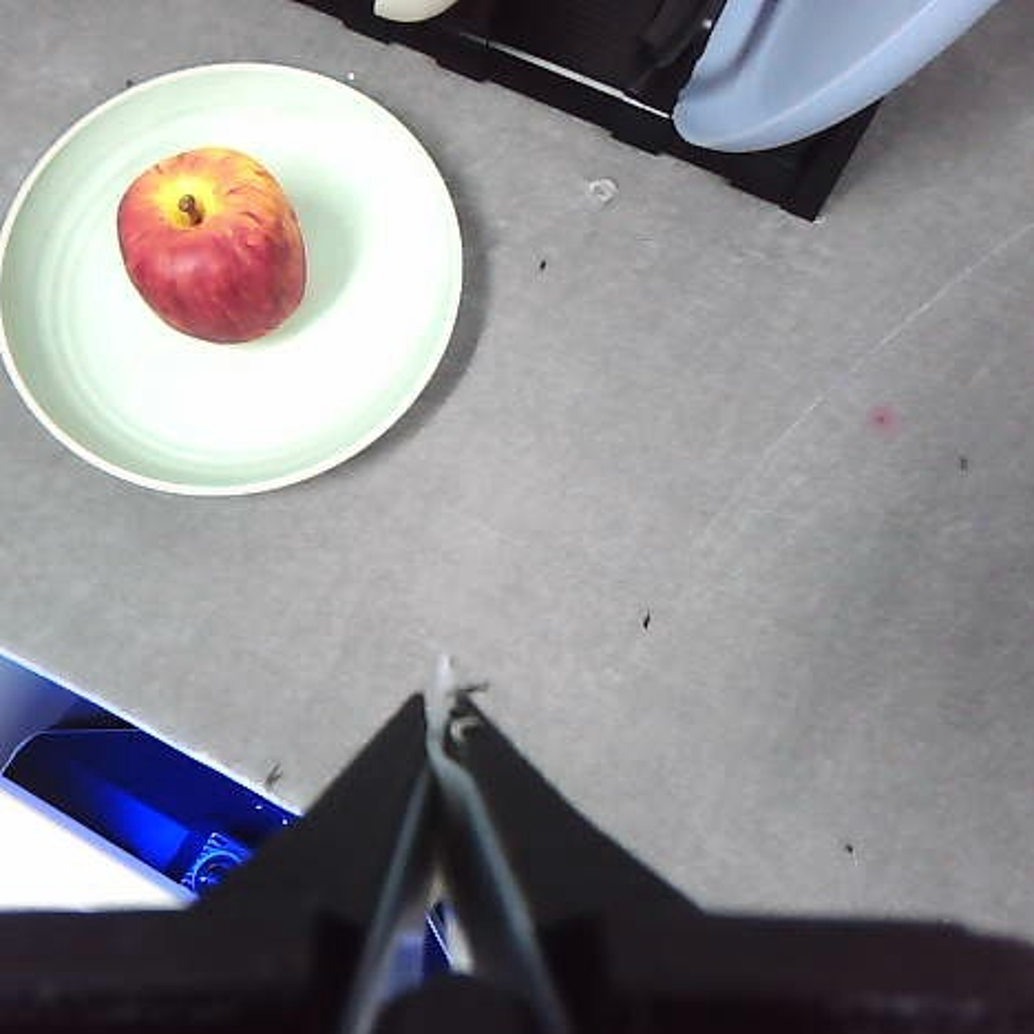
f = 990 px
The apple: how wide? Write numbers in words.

seven centimetres

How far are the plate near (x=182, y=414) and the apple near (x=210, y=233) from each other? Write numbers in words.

nine centimetres

